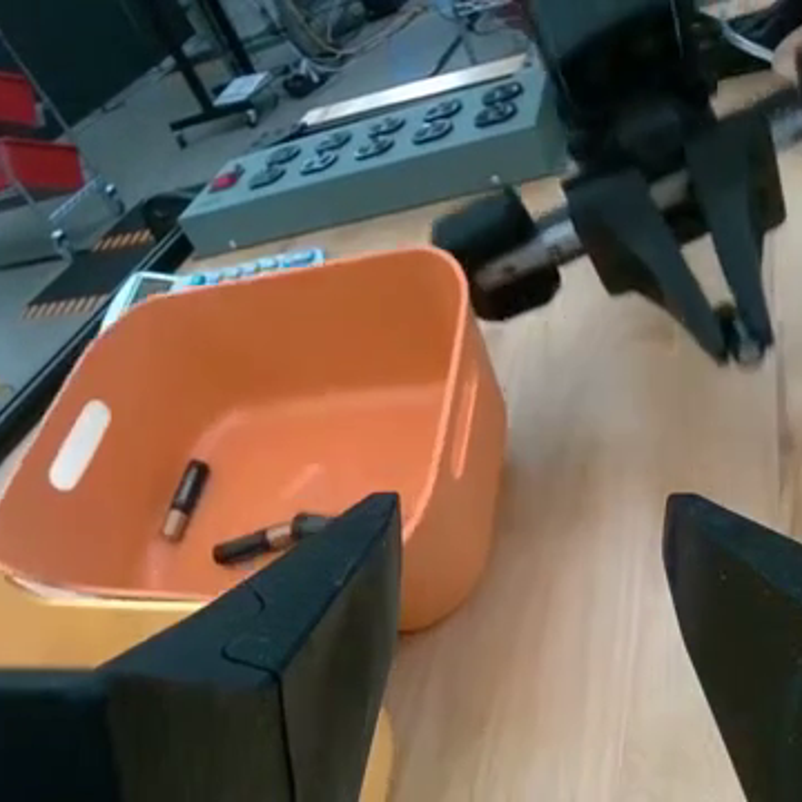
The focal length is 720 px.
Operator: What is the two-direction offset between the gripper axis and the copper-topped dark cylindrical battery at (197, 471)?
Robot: 0.158 m to the left and 0.106 m down
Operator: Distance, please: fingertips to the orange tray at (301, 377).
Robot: 0.305 m
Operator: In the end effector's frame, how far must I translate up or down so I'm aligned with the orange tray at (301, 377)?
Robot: 0.062 m down
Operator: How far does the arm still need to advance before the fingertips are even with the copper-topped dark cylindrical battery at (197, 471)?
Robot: 0.251 m
